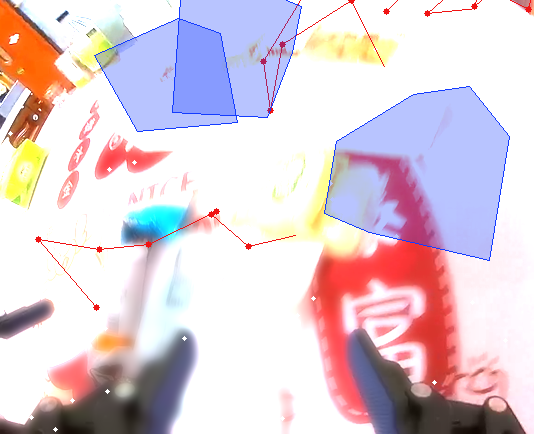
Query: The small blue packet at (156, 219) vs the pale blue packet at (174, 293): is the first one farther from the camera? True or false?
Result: True.
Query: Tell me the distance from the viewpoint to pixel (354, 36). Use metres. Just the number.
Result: 0.221
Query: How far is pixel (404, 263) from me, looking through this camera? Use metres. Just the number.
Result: 0.170
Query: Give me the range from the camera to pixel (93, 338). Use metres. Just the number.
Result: 0.222
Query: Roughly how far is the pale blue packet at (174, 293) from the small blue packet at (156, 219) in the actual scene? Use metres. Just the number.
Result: 0.068
